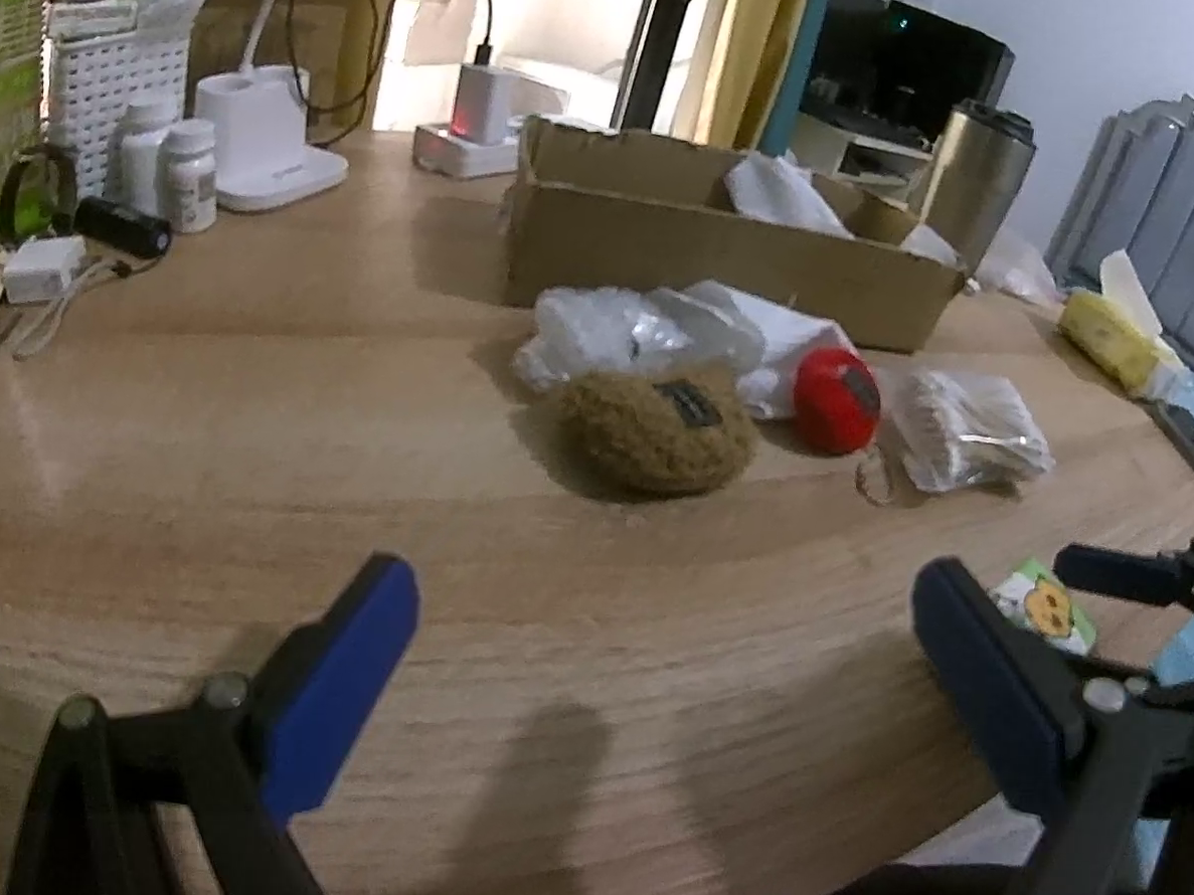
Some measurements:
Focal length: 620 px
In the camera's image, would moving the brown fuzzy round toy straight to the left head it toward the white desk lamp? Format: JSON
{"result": "yes"}
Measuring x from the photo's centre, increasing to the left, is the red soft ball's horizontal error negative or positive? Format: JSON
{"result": "negative"}
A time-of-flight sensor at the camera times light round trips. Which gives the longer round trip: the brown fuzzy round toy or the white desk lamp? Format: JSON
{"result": "the white desk lamp"}
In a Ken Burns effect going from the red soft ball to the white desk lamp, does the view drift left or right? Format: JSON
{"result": "left"}
